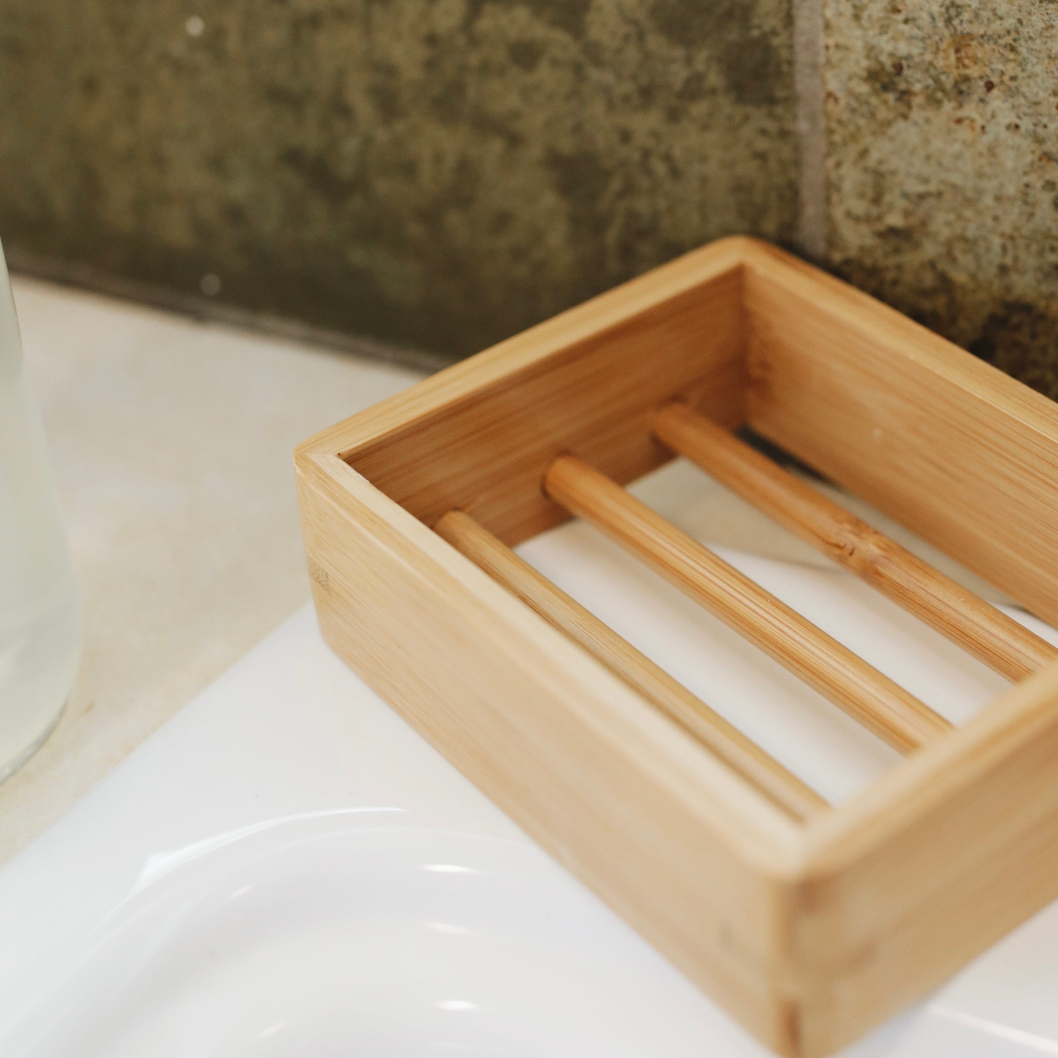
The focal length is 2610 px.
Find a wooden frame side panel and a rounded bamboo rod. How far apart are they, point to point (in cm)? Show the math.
Wooden frame side panel: at (561, 748), depth: about 34.2 cm
Rounded bamboo rod: at (744, 608), depth: about 37.8 cm
Difference across the image: about 2.9 cm
Depth difference = 37.8 - 34.2 = 3.6 cm
Distance = sqrt(difference across the image^2 + depth difference^2) = sqrt(2.9^2 + 3.6^2) = 4.6 cm
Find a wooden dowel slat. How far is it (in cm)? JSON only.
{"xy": [856, 545], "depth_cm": 38.7}
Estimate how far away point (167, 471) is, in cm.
45.3
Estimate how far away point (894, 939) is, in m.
0.327
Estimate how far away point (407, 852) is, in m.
0.365
